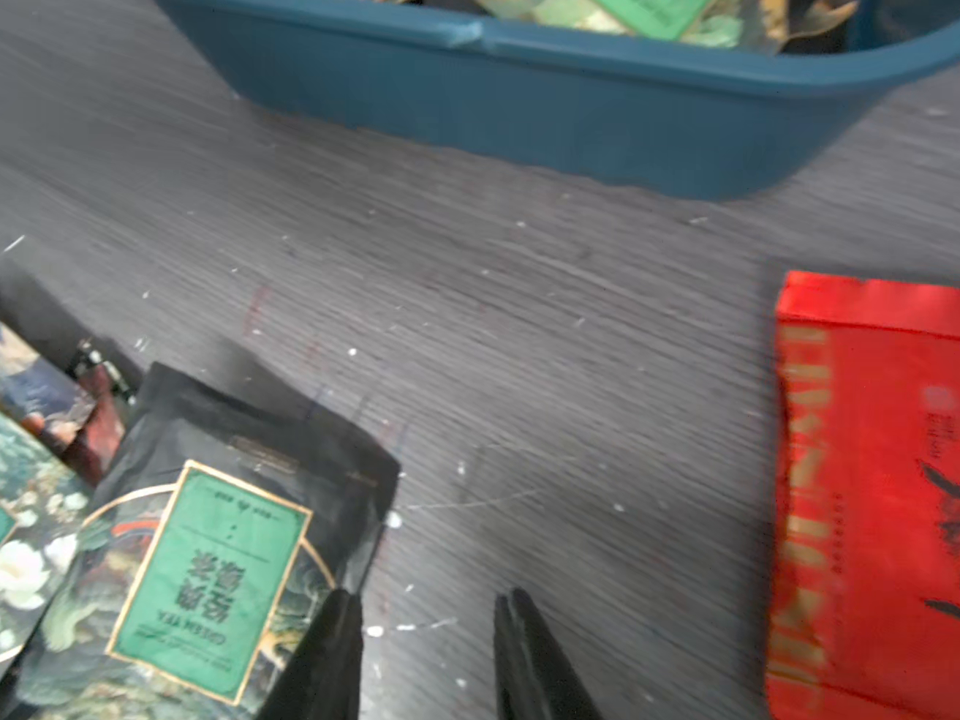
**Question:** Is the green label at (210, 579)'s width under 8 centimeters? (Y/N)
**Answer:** Y

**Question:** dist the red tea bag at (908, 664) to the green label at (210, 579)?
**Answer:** approx 16.4 centimeters

